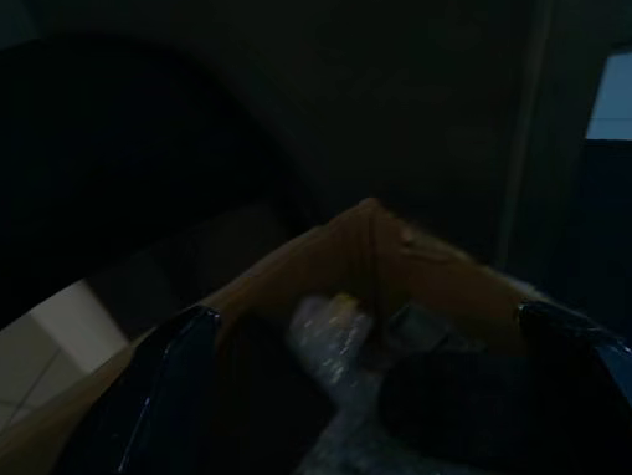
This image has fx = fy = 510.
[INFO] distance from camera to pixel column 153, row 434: 7.3 cm
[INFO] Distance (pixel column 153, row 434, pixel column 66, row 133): 37.8 cm
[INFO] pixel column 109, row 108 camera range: 41.2 cm
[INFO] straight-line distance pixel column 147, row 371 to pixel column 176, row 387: 0.6 cm
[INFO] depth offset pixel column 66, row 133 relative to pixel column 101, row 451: 32.8 cm
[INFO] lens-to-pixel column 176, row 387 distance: 8.5 cm
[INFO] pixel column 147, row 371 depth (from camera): 8.2 cm
